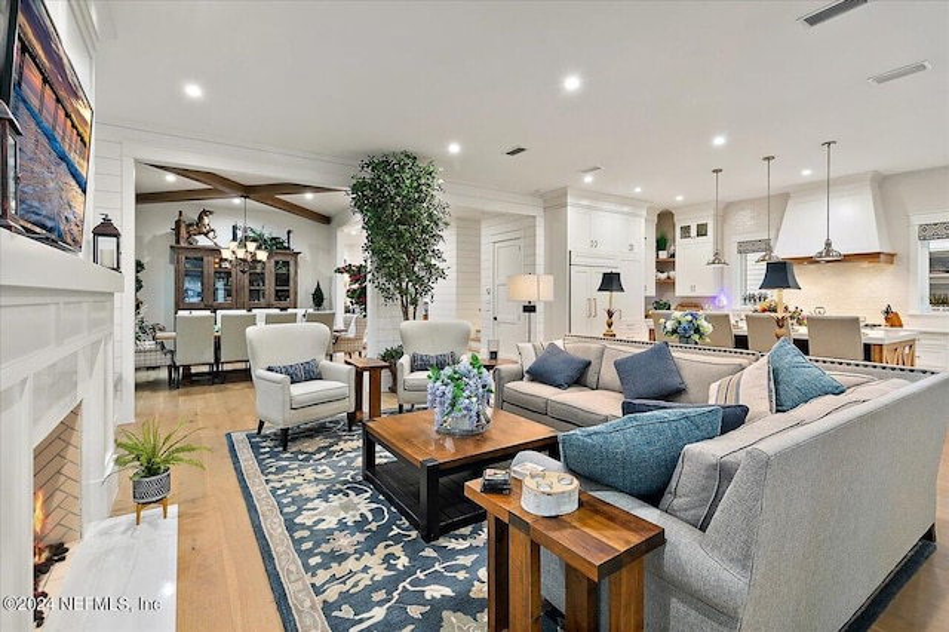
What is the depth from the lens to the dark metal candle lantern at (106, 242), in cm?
287.5
